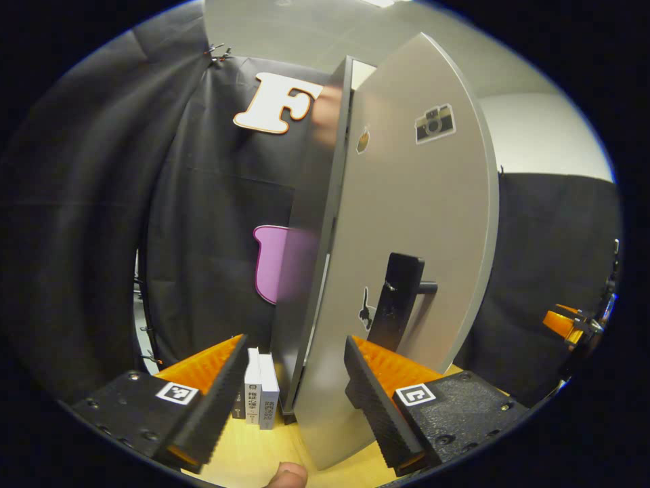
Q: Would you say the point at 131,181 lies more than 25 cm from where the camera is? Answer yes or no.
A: yes
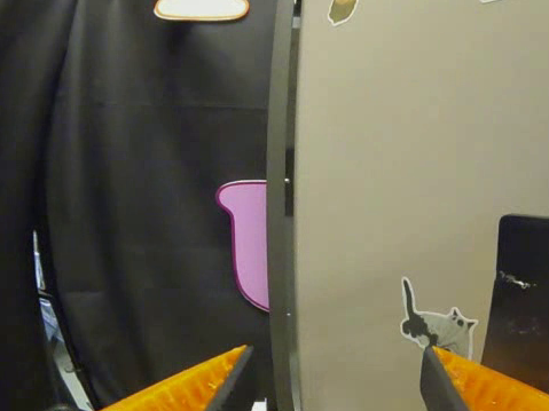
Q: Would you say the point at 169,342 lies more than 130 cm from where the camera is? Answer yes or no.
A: no
